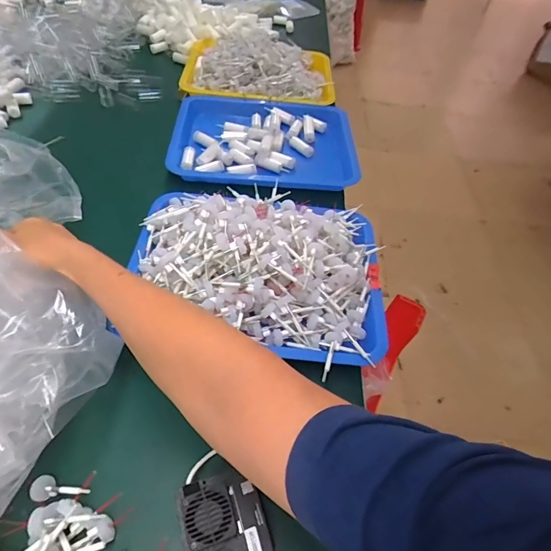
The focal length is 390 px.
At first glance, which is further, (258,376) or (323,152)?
(323,152)

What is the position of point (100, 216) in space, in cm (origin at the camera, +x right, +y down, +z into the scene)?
(-34.3, -11.5, 75.8)

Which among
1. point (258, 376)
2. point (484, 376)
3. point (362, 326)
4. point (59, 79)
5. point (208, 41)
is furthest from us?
point (484, 376)

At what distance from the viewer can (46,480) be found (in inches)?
14.02

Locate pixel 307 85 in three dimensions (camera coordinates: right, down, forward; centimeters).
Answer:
(7.1, -41.7, 84.9)

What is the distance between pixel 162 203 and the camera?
57.1 cm

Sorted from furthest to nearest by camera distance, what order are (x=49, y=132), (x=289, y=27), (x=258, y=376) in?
(x=289, y=27) > (x=49, y=132) > (x=258, y=376)

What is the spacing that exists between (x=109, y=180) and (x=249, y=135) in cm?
28.7

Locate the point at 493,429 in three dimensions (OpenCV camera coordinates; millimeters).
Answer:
(774, 549, 1374)

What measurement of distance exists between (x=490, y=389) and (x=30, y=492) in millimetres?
1380

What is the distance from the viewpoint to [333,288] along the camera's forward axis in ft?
1.59

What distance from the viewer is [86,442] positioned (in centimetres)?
38.8

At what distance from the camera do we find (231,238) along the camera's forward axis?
462 mm

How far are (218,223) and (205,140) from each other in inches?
12.13

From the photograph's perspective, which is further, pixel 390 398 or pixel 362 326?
pixel 390 398

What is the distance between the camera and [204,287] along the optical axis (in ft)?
1.47

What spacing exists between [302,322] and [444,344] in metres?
1.03

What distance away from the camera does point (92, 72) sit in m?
0.84

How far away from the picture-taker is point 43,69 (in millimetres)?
807

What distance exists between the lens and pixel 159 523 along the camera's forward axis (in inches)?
15.67

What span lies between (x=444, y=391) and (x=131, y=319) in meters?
1.35

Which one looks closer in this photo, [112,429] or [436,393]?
[112,429]

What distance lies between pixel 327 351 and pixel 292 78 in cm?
65.0
